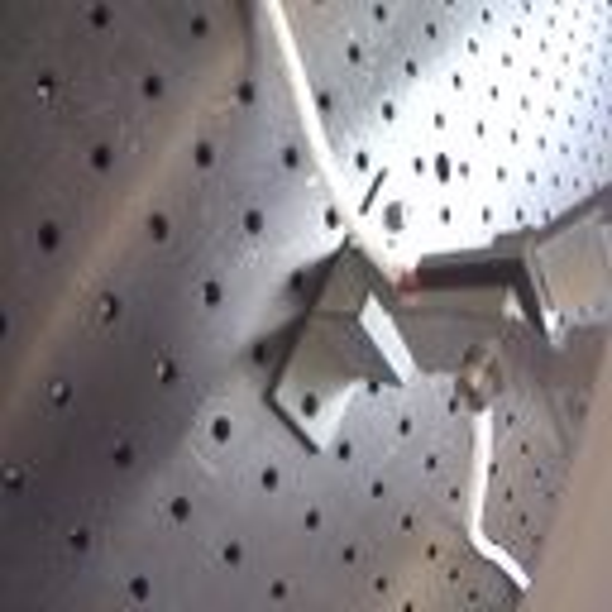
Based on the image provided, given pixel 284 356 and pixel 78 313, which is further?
pixel 284 356

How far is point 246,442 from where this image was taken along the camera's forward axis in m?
0.171

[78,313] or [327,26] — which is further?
[327,26]

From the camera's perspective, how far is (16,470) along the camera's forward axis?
5.00 inches

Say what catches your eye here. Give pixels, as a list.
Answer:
- cable (322, 145)

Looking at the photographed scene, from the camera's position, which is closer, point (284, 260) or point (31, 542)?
point (31, 542)

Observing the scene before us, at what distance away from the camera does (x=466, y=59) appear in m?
0.242

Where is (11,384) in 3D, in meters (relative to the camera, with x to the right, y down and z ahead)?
(-0.085, 0.016, 0.126)

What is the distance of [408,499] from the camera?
0.718ft

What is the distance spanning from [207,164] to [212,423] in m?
0.065

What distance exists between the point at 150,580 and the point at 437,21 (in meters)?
0.224

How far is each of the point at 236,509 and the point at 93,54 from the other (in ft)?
0.401

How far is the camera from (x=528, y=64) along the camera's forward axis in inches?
11.08

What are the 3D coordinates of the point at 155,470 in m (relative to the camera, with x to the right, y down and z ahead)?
(-0.049, 0.038, 0.151)

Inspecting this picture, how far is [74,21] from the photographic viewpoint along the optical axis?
0.133 metres

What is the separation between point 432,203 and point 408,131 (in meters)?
0.028

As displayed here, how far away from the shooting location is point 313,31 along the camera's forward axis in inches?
7.29

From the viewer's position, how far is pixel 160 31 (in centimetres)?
14.9
